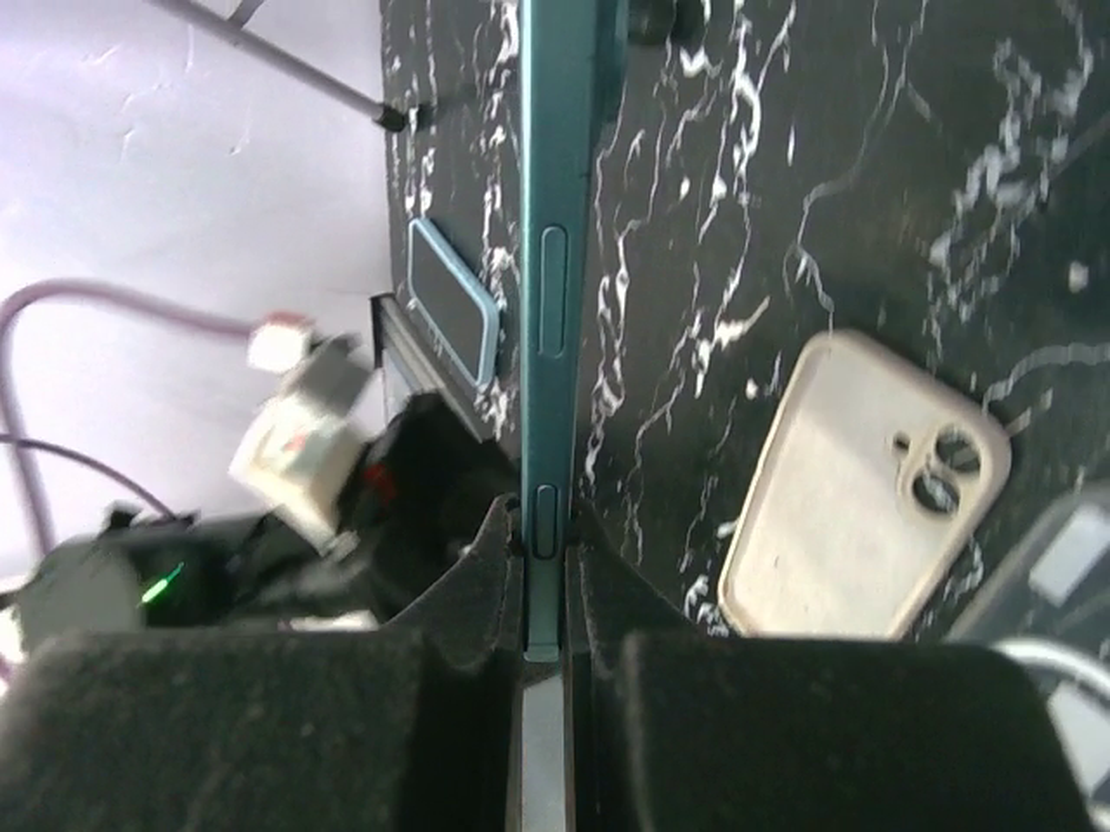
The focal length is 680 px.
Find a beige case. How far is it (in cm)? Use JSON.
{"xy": [880, 472], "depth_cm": 23.5}
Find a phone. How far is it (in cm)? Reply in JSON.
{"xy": [457, 307], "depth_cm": 52.8}
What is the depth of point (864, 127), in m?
0.211
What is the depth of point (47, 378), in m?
0.643
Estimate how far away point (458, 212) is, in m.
0.510
